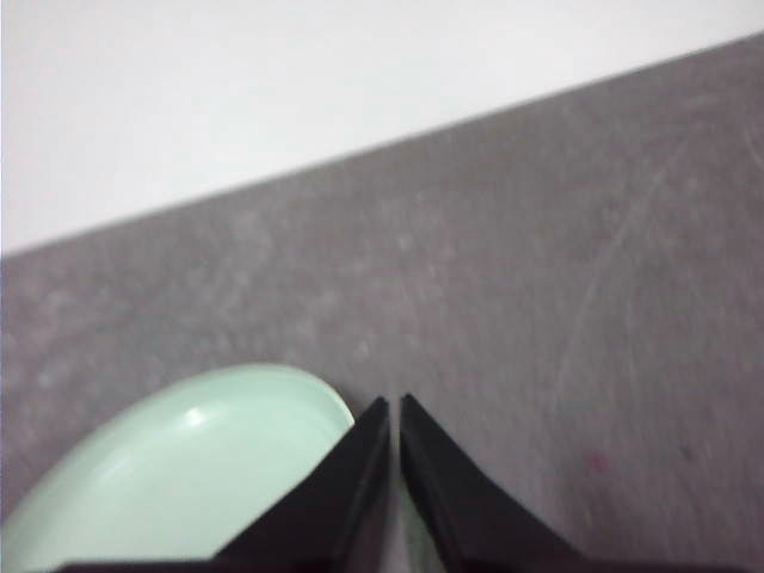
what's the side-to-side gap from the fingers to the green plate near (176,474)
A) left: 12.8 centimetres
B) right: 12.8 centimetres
A) left: 12.8 centimetres
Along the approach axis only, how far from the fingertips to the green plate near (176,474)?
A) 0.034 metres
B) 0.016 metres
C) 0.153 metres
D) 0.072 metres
C) 0.153 metres
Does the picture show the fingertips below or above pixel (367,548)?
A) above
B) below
A) above
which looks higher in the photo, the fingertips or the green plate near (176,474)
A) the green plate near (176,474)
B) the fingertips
B) the fingertips
